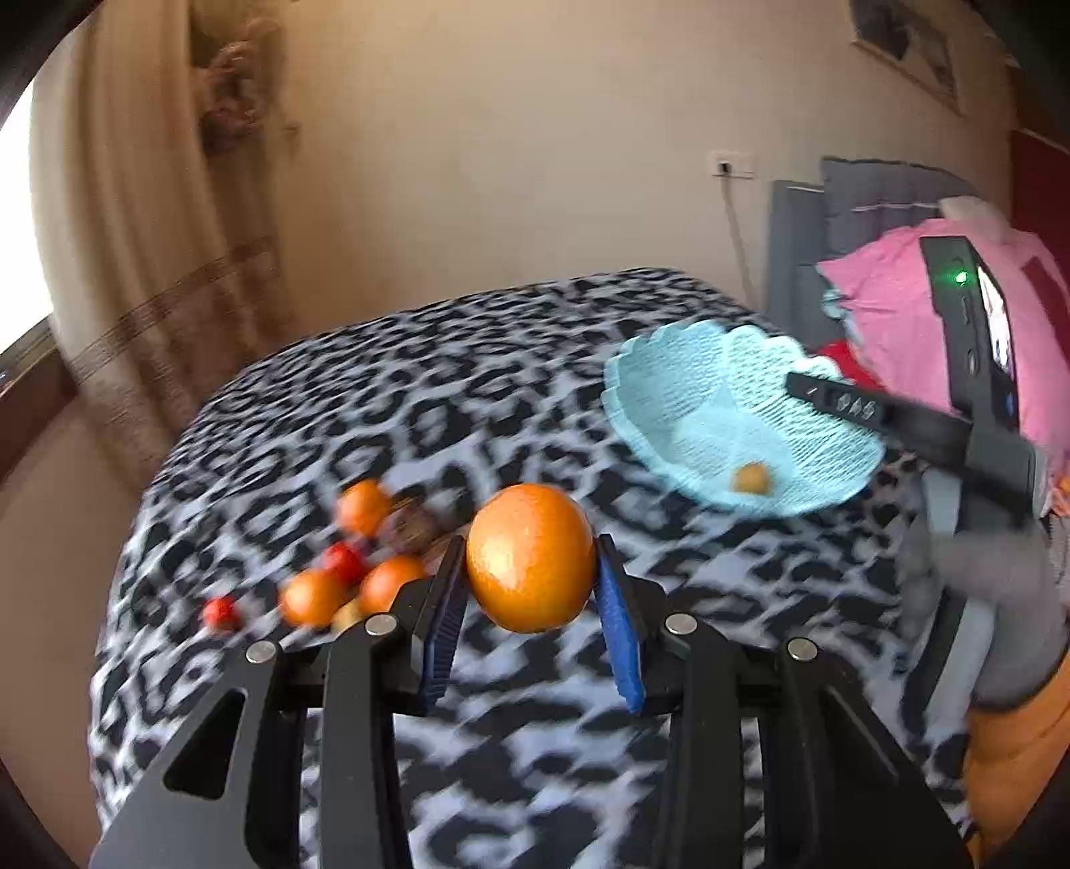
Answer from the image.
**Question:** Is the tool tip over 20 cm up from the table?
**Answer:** No

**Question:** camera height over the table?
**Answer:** About 21.6 cm

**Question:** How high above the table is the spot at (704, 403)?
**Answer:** About 0.0 cm

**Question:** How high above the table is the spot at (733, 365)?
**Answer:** About 2.4 cm

